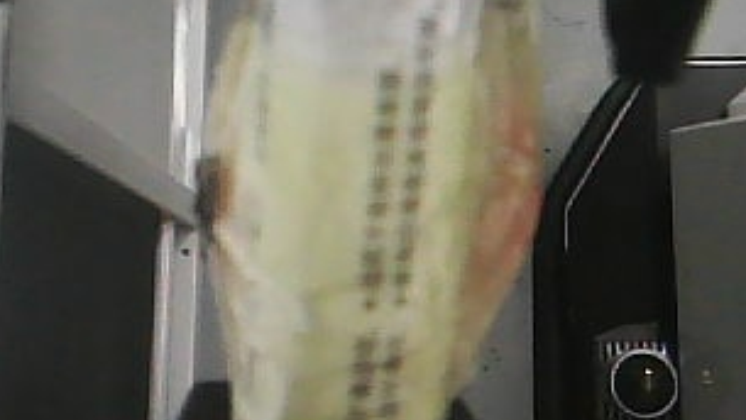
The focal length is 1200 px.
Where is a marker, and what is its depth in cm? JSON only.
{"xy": [377, 213], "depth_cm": 8.4}
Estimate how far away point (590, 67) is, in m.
1.133
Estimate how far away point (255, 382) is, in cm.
9.2
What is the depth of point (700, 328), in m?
0.812
